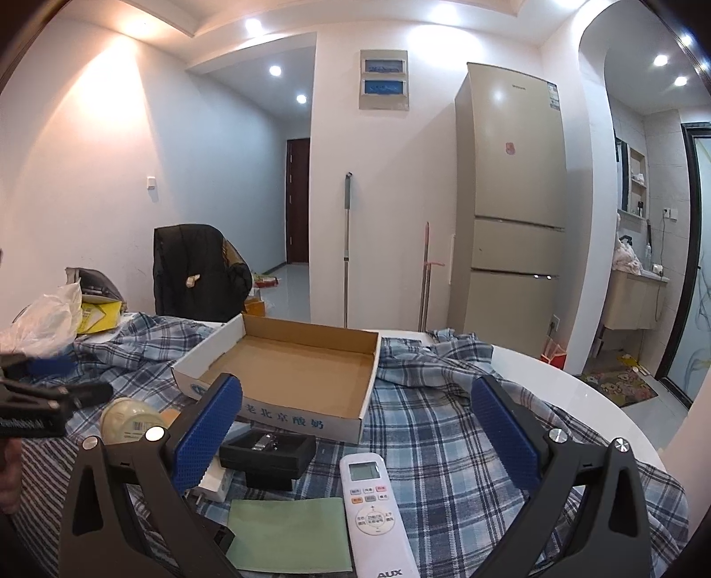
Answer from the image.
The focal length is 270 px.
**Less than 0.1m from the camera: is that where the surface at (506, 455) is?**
Yes

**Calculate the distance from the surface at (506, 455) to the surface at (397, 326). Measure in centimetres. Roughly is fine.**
Just about 179cm.

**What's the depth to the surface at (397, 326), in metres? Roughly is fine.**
Looks like 1.84m.

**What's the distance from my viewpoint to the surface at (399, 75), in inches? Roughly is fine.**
Estimated at 52in.

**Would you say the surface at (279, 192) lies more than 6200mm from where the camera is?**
No

